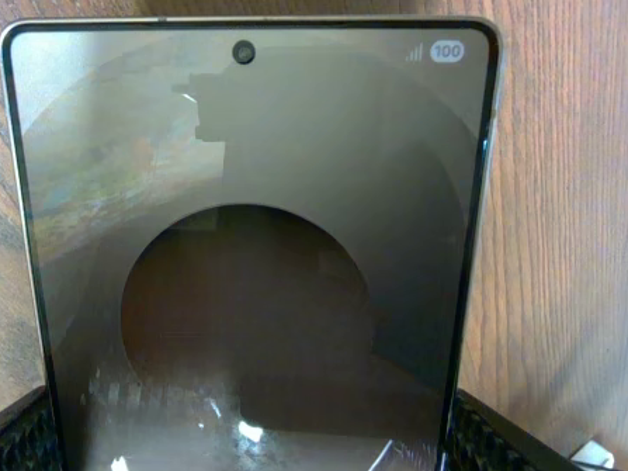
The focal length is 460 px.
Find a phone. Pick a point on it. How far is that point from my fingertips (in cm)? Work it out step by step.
Where the fingertips would meet: pixel (255, 415), depth ~ 9.5 cm
Phone: pixel (252, 153), depth ~ 7.7 cm
Ahead = object depth - fingertip depth = 7.7 - 9.5 = -1.8 cm
Right of the fingertips ~ 0.0 cm
Down from the fingertips ~ -5.1 cm
Straight-line distance = sqrt(ahead**2 + right**2 + down**2) = sqrt((-1.8)**2 + 0.0**2 + (-5.1)**2) = 5.4 cm
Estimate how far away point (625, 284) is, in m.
0.444
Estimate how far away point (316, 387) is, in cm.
8.9
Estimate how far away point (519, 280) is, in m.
0.352
